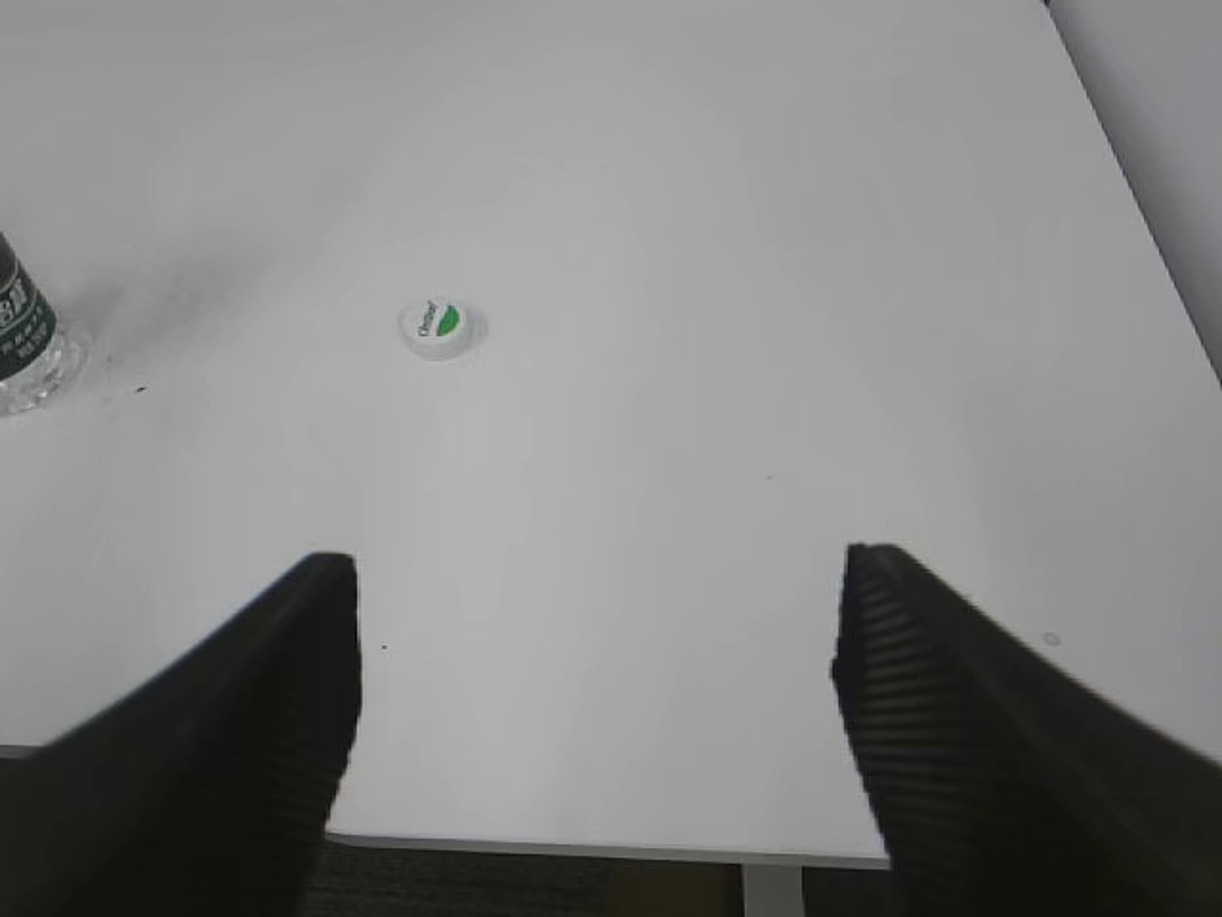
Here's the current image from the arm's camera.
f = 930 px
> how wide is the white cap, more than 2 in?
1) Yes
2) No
2
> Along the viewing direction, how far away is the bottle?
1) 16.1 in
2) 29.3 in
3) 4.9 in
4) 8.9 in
1
